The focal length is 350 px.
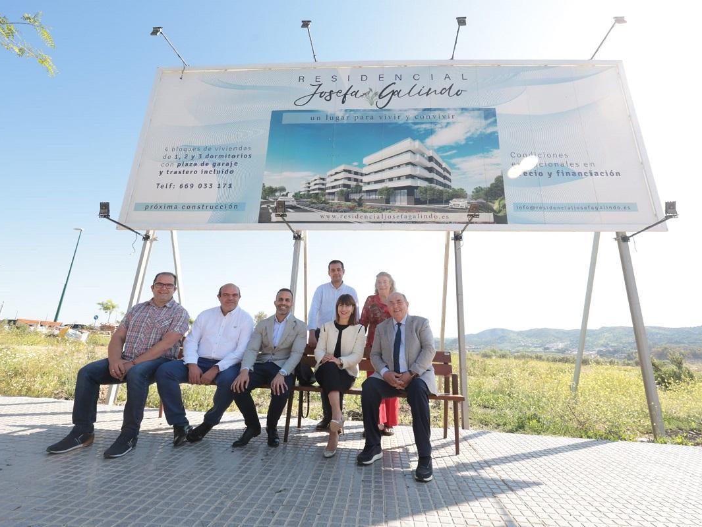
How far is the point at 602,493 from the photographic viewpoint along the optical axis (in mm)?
2484

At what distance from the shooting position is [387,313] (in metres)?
4.15

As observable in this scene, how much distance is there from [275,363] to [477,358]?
40.2 ft

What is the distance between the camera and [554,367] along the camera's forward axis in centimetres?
1174

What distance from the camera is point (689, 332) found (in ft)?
126

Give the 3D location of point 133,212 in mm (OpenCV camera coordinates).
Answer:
(-3444, -821, 5772)

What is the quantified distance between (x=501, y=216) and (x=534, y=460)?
3.23 m

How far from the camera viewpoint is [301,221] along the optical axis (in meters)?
5.44

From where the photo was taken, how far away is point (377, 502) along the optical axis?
2.21 meters

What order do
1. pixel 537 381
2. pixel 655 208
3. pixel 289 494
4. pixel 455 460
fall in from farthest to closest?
pixel 537 381 → pixel 655 208 → pixel 455 460 → pixel 289 494

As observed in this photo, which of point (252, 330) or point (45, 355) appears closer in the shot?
point (252, 330)

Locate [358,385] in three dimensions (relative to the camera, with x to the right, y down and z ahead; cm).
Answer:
(19, 264, 761)

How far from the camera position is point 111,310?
185ft

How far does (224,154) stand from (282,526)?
5423 mm

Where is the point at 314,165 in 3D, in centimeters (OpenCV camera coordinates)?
(-59, -161, 578)

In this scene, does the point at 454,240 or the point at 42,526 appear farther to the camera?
the point at 454,240

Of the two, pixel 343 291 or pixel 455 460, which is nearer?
pixel 455 460

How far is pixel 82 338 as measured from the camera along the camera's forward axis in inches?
592

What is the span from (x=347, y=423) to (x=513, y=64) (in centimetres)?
630

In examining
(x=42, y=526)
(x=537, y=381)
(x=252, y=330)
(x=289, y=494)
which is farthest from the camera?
(x=537, y=381)

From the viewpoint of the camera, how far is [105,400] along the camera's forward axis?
5.42m

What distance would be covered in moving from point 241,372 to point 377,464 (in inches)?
58.2

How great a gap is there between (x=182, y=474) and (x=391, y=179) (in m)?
4.49
